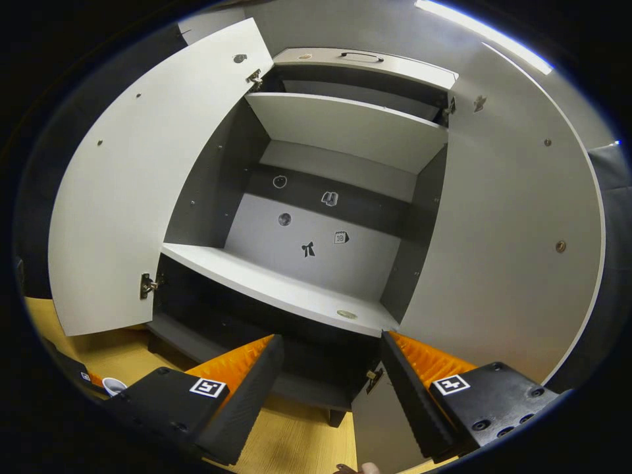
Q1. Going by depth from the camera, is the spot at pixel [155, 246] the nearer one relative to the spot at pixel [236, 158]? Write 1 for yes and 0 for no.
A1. 1

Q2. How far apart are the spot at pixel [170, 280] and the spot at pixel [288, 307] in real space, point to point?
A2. 30.5 cm

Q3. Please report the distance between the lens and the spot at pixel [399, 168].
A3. 56.1 cm

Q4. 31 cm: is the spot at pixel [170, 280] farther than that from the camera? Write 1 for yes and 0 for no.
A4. 1

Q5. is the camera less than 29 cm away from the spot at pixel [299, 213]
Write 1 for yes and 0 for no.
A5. 0

